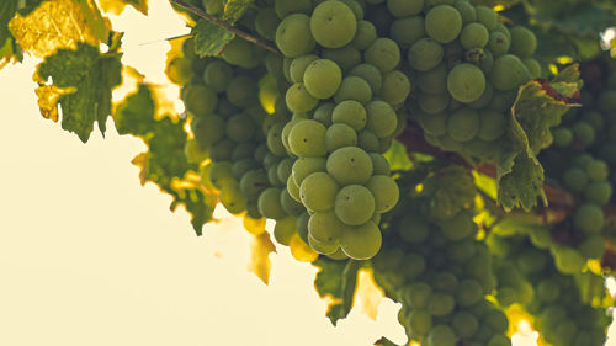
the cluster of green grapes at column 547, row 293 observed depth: 52.9 centimeters
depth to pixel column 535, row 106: 38.6 centimeters
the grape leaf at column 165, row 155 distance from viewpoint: 47.3 centimeters
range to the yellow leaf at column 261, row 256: 45.5 centimeters
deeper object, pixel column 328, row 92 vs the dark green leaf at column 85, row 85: the dark green leaf at column 85, row 85
